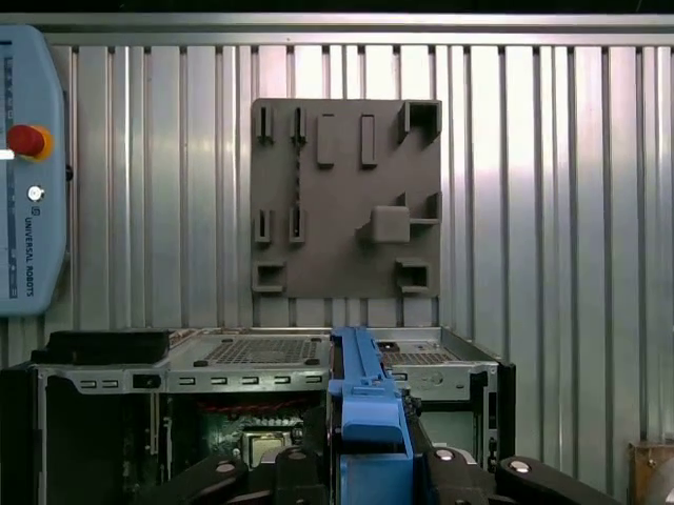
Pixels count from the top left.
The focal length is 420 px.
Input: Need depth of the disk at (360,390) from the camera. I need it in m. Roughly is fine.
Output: 0.15 m
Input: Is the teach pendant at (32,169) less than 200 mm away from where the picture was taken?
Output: Nope
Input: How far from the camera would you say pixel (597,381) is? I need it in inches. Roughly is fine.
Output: 18 in
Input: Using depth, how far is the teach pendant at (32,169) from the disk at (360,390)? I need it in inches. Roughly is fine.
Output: 17 in
